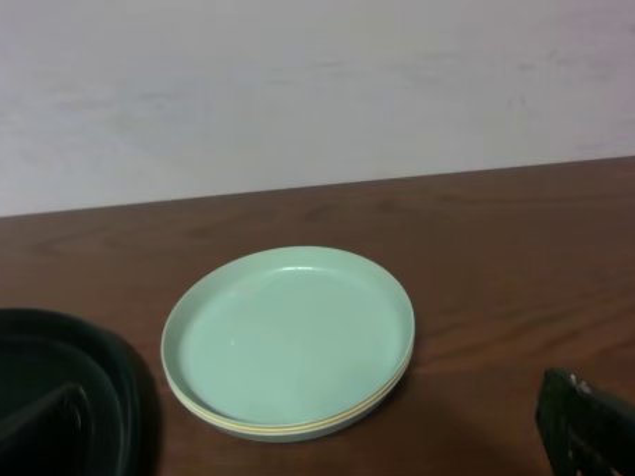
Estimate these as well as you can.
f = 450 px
Q1. Which way to the plate at pixel (287, 334) from the tool tip, left or right?
A1. left

Q2. The plate at pixel (287, 334) — how far ahead of the fingertips along the approach axis? [millimeters]
A2. 214

